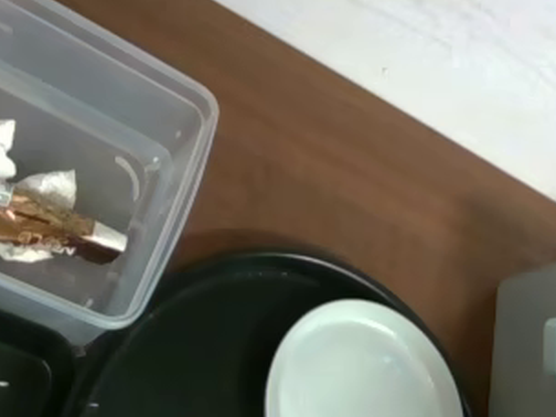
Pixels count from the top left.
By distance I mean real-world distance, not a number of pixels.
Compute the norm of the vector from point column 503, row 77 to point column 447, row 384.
31.0 centimeters
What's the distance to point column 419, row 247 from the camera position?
60.1 centimeters
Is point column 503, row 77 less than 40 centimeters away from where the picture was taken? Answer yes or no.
No
